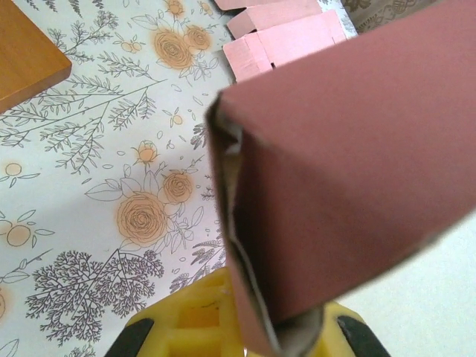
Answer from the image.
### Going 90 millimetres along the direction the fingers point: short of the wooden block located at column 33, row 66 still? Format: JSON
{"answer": true}

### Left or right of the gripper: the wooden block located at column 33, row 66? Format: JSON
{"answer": "left"}

